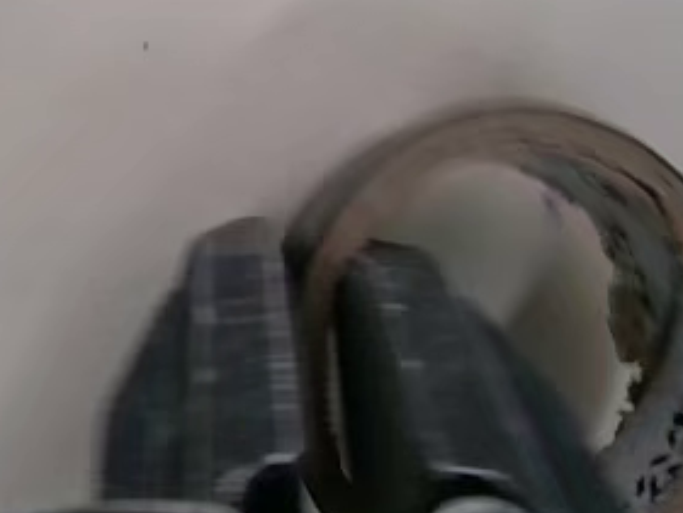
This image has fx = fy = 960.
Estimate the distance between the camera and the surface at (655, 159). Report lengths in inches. Depth: 4.4 in.
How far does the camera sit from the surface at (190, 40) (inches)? Looks like 4.2 in.
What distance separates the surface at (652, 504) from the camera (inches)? Approximately 4.6 in.
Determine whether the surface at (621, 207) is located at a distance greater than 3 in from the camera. yes
